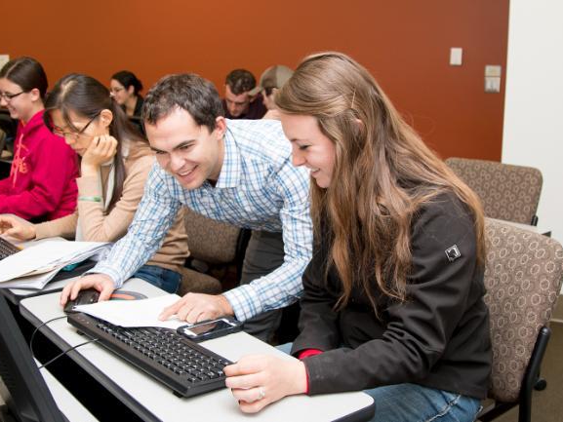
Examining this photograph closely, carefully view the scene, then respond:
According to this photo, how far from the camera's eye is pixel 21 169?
2703 mm

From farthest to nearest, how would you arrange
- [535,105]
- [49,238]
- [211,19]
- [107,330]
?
[211,19]
[535,105]
[49,238]
[107,330]

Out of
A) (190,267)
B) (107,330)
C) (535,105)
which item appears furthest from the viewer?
(535,105)

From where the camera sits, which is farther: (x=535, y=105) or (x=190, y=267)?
(x=535, y=105)

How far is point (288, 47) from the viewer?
5.16m

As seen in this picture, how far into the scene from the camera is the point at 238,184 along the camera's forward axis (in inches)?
69.7

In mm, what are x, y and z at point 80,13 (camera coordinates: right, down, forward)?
(-2090, -2060, 6585)

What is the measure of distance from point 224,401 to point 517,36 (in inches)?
111

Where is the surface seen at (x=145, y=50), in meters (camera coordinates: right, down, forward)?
(-1.31, -1.56, 6.14)

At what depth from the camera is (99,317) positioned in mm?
1370

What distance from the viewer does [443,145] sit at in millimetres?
4490

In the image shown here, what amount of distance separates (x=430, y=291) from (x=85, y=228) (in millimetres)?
1305

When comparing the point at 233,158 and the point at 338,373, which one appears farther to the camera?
the point at 233,158

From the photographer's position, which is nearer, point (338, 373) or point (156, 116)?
point (338, 373)

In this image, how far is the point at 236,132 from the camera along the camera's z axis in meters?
1.82

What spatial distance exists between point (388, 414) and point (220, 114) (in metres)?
0.90

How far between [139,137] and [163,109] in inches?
25.2

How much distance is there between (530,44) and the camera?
324cm

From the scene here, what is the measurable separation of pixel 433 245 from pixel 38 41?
6.82 metres

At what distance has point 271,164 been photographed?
176 cm

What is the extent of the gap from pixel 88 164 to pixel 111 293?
69 centimetres

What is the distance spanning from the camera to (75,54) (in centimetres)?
671

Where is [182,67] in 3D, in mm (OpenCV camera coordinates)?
(-917, -1335, 5910)
